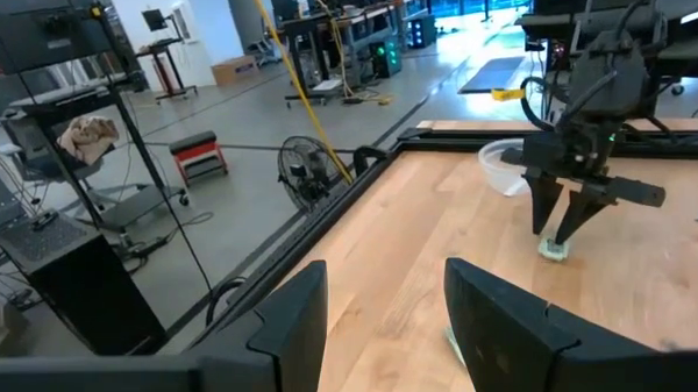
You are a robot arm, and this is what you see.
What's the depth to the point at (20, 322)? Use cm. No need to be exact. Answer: That's 198 centimetres.
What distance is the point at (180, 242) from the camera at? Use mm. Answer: About 2571 millimetres.
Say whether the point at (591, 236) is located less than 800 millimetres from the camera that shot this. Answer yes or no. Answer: yes
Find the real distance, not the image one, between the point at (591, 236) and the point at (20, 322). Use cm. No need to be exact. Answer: It comes to 263 centimetres.
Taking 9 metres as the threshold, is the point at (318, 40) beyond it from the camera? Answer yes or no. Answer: no
